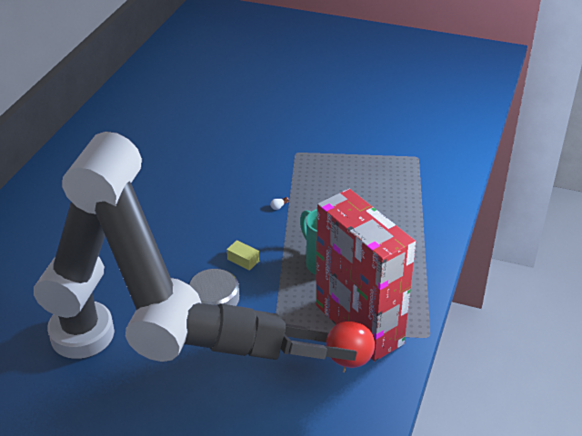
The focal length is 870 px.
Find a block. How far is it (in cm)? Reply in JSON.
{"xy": [243, 255], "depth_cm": 150.4}
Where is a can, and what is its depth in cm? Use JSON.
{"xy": [215, 287], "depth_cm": 143.0}
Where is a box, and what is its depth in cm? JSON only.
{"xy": [364, 269], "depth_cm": 126.3}
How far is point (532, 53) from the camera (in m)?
2.370
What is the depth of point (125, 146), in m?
1.150
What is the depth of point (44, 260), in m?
1.536
